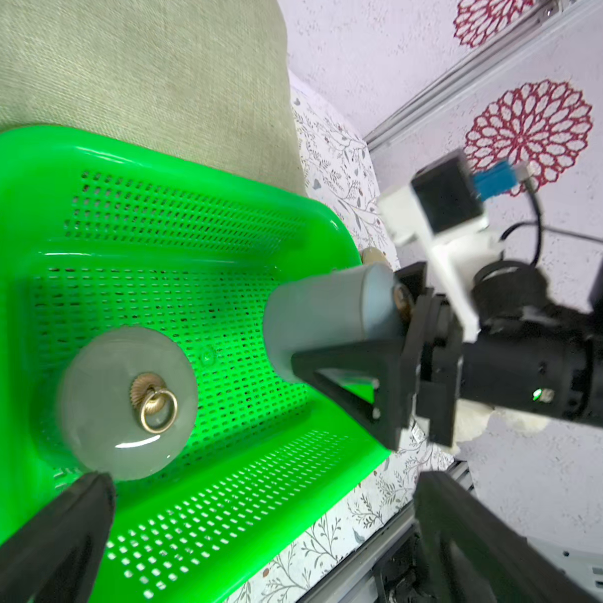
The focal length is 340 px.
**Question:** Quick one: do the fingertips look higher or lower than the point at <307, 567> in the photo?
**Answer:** higher

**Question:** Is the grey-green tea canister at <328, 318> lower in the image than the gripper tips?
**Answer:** no

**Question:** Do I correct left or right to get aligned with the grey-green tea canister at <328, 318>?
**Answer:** right

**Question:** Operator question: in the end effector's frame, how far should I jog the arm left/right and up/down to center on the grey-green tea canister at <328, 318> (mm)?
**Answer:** right 36 mm; down 24 mm

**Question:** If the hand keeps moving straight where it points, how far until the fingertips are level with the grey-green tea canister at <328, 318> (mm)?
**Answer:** 130 mm

